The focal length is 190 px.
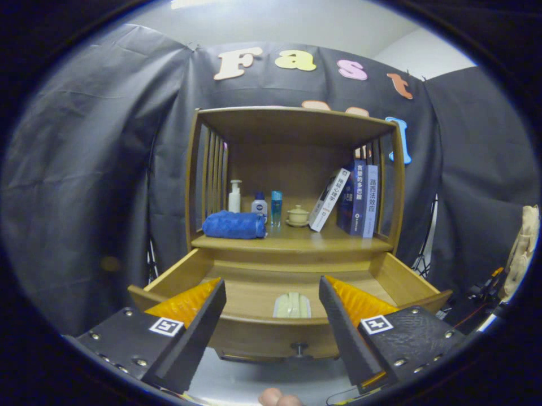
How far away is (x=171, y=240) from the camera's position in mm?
751

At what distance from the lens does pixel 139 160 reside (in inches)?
25.74

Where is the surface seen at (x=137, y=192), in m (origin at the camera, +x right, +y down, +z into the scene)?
(-0.589, -0.062, 0.663)

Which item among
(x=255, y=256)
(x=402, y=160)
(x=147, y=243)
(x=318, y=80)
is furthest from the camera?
(x=318, y=80)

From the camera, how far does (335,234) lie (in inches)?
22.09

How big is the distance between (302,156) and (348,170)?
0.228 m

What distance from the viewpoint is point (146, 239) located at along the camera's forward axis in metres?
0.665

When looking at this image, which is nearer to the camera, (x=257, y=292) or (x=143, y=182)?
(x=257, y=292)

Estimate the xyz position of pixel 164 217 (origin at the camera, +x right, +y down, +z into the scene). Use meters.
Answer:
(-0.479, 0.068, 0.735)

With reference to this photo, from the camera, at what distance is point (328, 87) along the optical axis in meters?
0.748

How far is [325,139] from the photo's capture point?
632 millimetres

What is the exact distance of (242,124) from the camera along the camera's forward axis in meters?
0.515

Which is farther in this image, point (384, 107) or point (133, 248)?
point (384, 107)

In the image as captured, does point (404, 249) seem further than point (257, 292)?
Yes

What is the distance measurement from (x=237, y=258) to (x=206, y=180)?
282 mm

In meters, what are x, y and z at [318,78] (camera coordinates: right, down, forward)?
(0.244, -0.764, 0.738)

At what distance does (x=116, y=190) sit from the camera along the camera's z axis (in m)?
0.549

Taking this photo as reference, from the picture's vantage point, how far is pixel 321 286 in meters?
0.136

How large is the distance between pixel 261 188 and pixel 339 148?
15.56 inches

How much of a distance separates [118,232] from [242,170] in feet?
2.048

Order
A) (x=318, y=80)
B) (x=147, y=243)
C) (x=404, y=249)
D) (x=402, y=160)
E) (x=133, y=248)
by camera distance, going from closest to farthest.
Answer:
(x=402, y=160) → (x=133, y=248) → (x=147, y=243) → (x=318, y=80) → (x=404, y=249)

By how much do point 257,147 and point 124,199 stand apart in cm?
62.8

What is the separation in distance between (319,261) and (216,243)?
0.979ft
